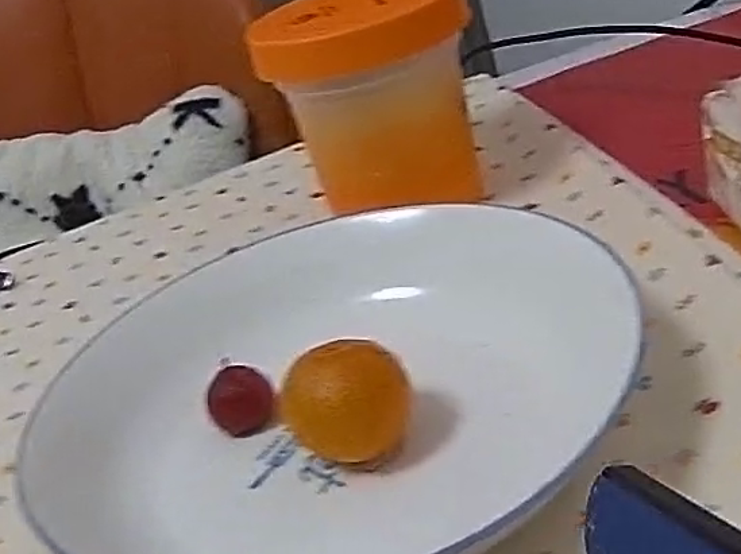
The red fruit located at (240,399): which way does the white plate located at (510,320) have to move to get there, right or left?
left

Where is the orange located at (346,394) relative to the white plate located at (510,320) in the image, left or right?
left

Is the width of the orange located at (346,394) small enough for fingers that open to 1.1in?
no

